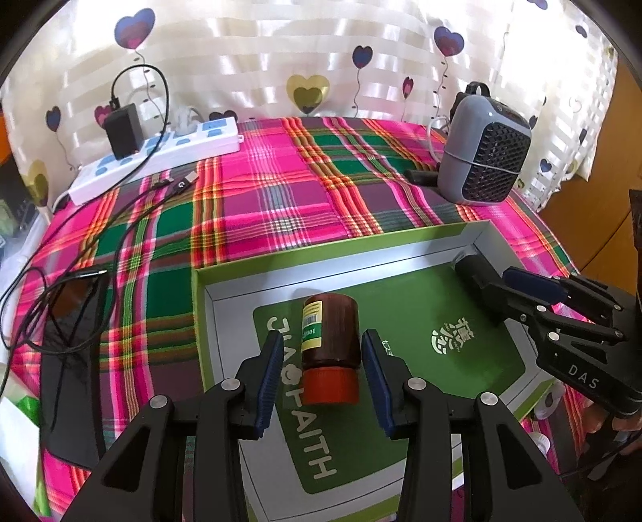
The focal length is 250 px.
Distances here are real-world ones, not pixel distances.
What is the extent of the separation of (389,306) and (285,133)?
0.281 m

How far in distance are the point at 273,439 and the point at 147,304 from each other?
12.2cm

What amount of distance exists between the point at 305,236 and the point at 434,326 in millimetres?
118

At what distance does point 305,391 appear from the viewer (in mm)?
112

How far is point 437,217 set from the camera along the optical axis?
232 millimetres

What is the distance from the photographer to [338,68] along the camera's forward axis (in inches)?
11.50

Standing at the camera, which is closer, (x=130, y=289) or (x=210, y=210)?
(x=130, y=289)

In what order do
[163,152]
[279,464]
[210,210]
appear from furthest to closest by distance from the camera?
[163,152] > [210,210] > [279,464]

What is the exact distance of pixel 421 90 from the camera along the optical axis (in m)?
0.353

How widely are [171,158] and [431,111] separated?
48.8cm

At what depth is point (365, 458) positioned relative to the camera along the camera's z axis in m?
0.105

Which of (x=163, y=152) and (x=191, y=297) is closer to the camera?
(x=191, y=297)

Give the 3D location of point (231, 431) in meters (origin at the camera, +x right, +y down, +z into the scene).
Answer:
(-0.027, 0.048, 0.060)

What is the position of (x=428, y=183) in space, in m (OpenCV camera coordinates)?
(0.129, -0.106, 0.260)

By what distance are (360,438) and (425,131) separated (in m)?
0.503

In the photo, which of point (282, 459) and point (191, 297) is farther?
point (191, 297)

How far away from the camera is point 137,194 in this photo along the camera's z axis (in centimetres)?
21.3

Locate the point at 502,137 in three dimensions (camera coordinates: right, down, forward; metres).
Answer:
(0.180, -0.134, 0.168)

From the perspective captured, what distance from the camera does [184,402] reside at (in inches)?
2.66

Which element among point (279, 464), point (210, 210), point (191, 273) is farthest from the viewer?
point (210, 210)

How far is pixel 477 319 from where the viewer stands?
163 mm

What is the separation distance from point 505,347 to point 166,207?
0.326 metres

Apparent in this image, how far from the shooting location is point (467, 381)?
13.5 cm
